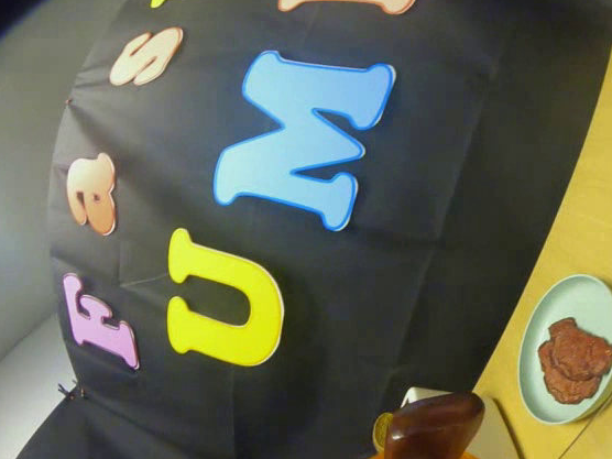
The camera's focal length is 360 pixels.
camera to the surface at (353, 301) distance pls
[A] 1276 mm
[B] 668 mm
[B]
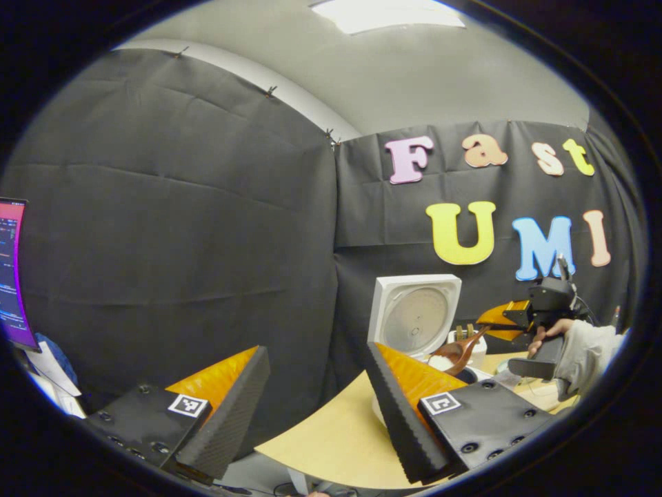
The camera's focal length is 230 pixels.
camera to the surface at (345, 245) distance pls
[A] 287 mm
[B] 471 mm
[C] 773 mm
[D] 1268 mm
[D]
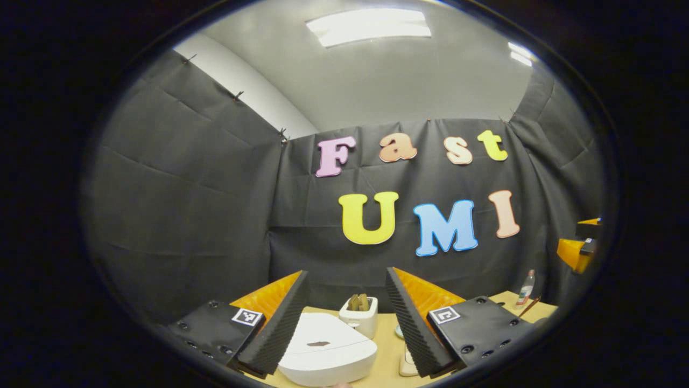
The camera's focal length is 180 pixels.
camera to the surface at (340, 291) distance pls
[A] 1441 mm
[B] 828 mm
[B]
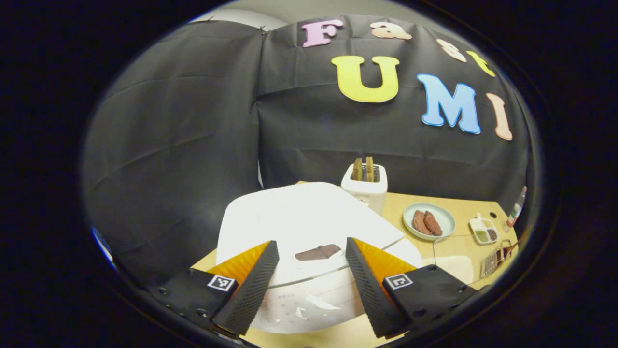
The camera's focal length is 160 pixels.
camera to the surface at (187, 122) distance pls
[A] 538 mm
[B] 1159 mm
[A]
